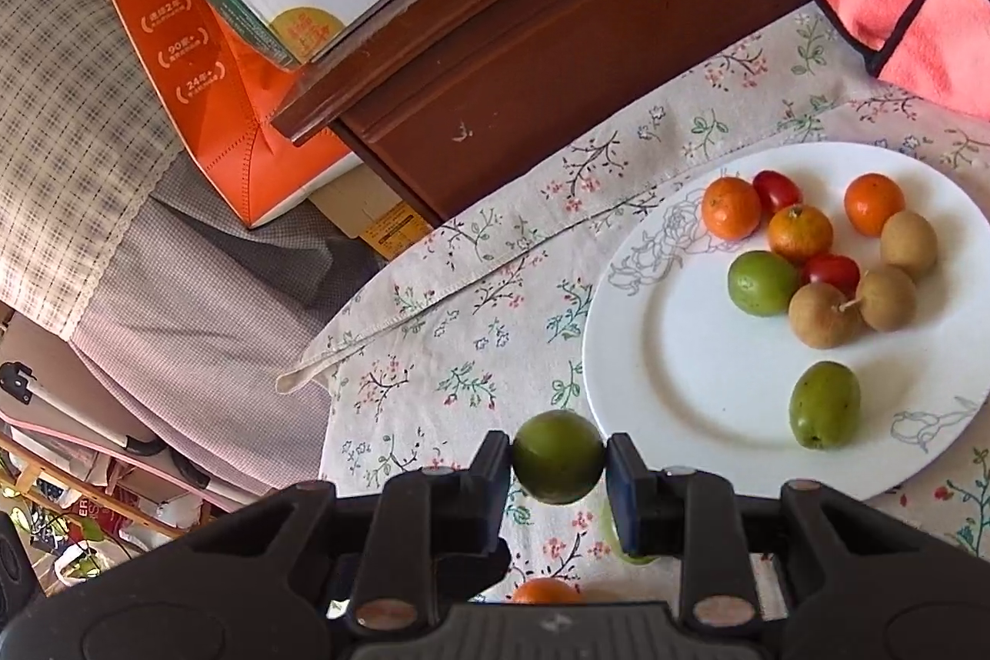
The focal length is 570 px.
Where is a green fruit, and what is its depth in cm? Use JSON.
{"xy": [558, 458], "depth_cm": 13.4}
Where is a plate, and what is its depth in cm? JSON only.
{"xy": [685, 410], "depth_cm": 24.3}
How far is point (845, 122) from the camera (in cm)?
29.8
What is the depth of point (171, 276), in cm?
48.4
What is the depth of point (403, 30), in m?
0.30
